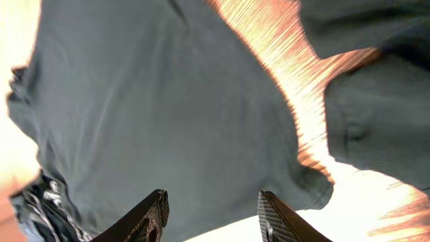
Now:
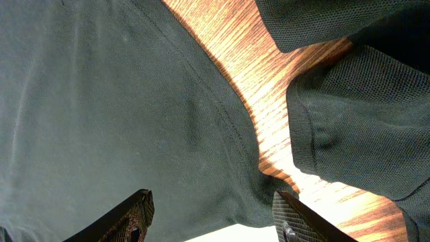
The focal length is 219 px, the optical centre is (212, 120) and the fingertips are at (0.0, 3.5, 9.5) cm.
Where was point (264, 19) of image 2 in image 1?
[307, 34]
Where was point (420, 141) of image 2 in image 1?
out of view
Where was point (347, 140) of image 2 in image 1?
[378, 132]
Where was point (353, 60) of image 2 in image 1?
[380, 65]
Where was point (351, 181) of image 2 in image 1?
[380, 169]
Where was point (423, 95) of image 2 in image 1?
out of view
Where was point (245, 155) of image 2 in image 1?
[286, 146]
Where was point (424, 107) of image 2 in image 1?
out of view
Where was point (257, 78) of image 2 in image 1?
[299, 82]
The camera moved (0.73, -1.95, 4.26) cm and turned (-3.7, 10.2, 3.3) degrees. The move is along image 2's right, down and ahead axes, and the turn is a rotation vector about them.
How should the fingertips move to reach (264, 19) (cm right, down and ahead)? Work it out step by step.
Same point in image 1: (307, 34)
Lens distortion: small
Without the rotation = (307, 34) rotated by (3.7, -10.2, -3.3) degrees = (260, 19)
Disparity in x = 260 - 264 = -4 px, too small to triangulate
Estimated depth: about 10.7 cm
Right of the camera = (x - centre x) * depth / focal length = (264 - 212) * 10.7 / 219 = 2.5 cm
Down from the camera = (y - centre y) * depth / focal length = (19 - 120) * 10.7 / 219 = -4.9 cm
From the fingertips = (right, down, depth) - fingertips = (2.5, -4.9, 10.7) - (0.0, 3.5, 9.5) = (2.5, -8.4, 1.2) cm
If I closed now, would that point be between the fingertips? no
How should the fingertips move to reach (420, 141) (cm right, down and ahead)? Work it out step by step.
Same point in image 1: out of view, so can't triangulate
Estimated depth: about 11.3 cm
Right of the camera = (x - centre x) * depth / focal length = (420 - 212) * 11.3 / 219 = 10.7 cm
Down from the camera = (y - centre y) * depth / focal length = (141 - 120) * 11.3 / 219 = 1.1 cm
From the fingertips = (right, down, depth) - fingertips = (10.7, 1.1, 11.3) - (0.0, 3.5, 9.5) = (10.7, -2.4, 1.8) cm
If I closed now, would that point be between the fingertips? no
